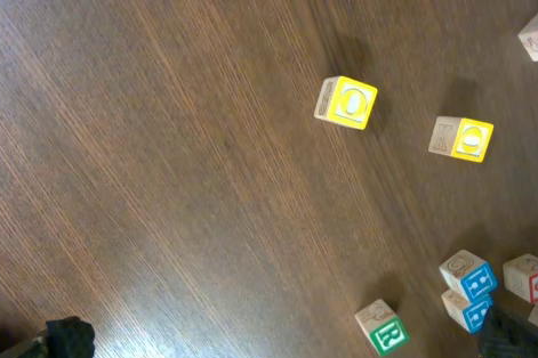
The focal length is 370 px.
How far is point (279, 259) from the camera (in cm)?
31.3
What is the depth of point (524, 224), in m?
0.357
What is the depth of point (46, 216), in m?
0.266
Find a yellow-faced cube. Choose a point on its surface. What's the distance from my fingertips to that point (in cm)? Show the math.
Where the fingertips would meet: pixel (271, 337), depth ≈ 9.5 cm
Yellow-faced cube: pixel (346, 100), depth ≈ 25.7 cm
Forward = object depth − fingertip depth = 25.7 − 9.5 = 16.2 cm
Right of the fingertips ≈ 5.1 cm
Down from the fingertips ≈ -10.7 cm
Distance = √(forward² + right² + down²) = √(16.2² + 5.1² + (-10.7)²) = 20.1 cm
